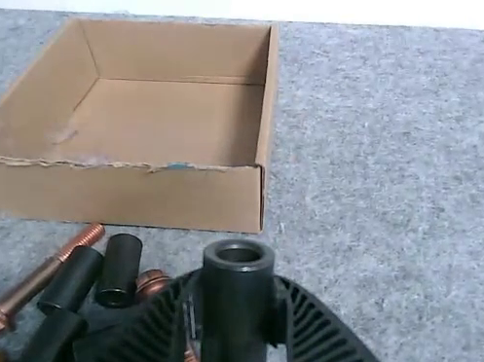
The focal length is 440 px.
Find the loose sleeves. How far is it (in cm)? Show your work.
Location: (118, 270)
Opposite edges: (114, 307), (123, 234)
Size in the image = √((123 - 114)² + (307 - 234)²) = 74 px
Actual size ≈ 3.7 cm
Distance from the camera = focal length · actual size / size in the image = 440 · 3.7 / 74 = 22.0 cm
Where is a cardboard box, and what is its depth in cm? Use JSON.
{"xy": [120, 195], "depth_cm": 22.5}
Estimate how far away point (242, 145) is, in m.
0.294
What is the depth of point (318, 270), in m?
0.228
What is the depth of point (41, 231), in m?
0.248
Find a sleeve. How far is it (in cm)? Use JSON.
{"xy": [227, 327], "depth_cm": 11.7}
